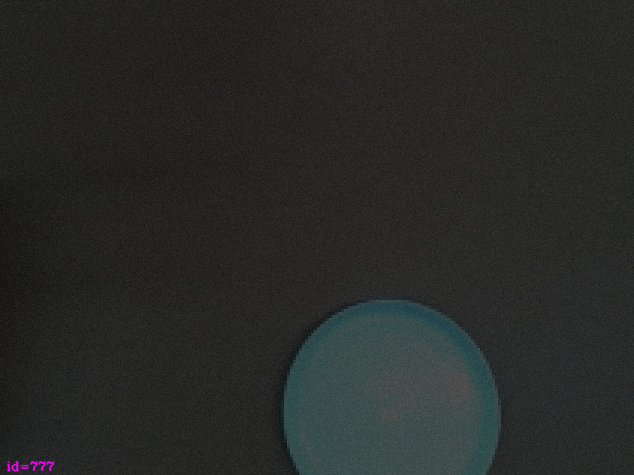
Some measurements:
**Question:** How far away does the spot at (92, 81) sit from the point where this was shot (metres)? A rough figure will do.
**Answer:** It's 0.60 m away.

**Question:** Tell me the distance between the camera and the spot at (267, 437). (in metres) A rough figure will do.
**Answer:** The spot at (267, 437) sits about 0.55 m away.

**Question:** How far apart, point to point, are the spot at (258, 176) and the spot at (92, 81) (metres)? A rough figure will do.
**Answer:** I'd say 0.19 m.

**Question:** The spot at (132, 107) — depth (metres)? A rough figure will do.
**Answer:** The depth is 0.60 m.

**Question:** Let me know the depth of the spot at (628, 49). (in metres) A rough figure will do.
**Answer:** Approximately 0.64 m.

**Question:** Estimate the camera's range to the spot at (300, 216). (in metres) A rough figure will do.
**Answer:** Close to 0.59 m.

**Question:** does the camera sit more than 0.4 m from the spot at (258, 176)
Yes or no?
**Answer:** Yes.

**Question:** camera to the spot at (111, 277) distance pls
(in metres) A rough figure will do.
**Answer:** Close to 0.57 m.

